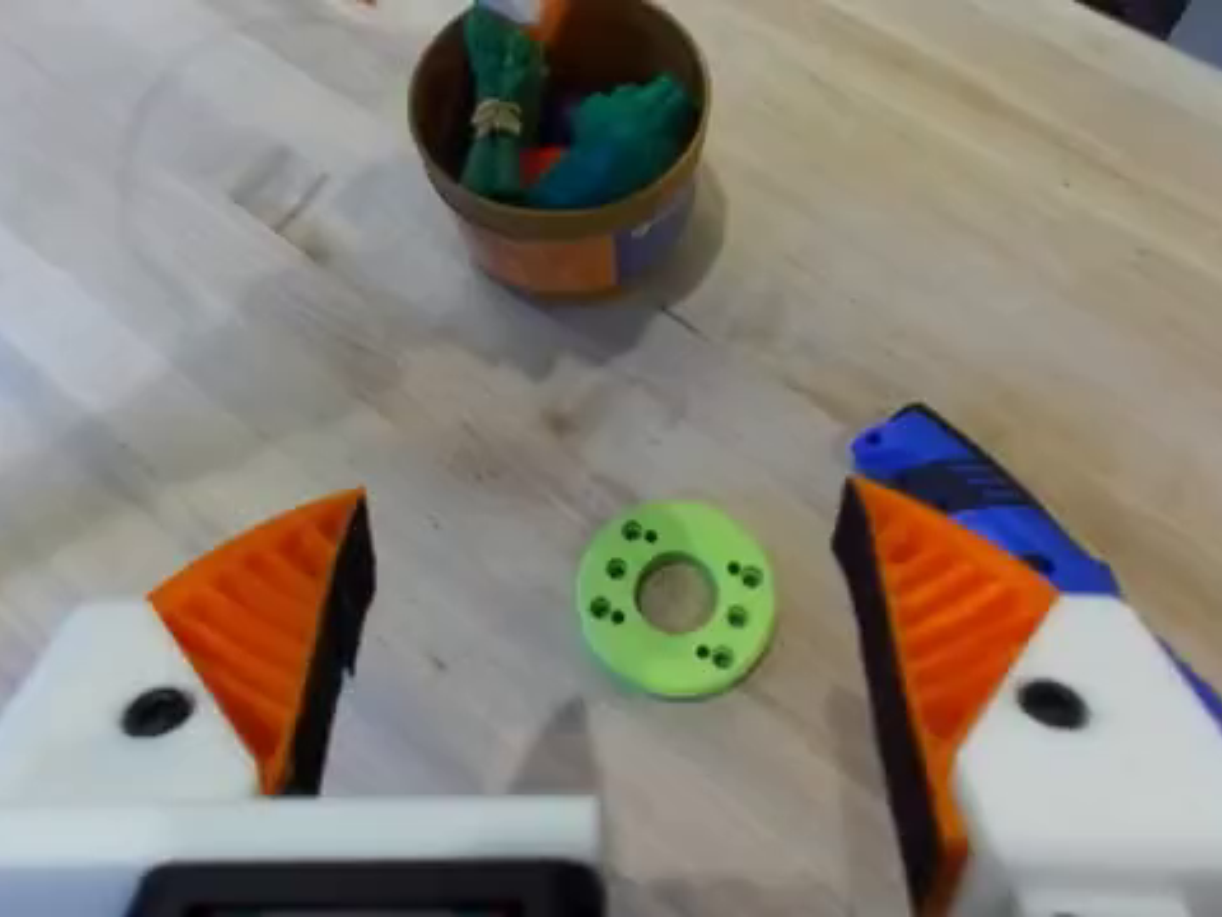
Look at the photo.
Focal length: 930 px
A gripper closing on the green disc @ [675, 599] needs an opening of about 88 millimeters.
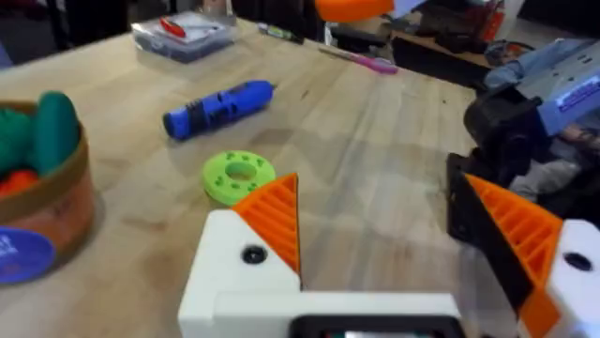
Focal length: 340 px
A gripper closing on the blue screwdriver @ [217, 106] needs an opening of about 49 millimeters.
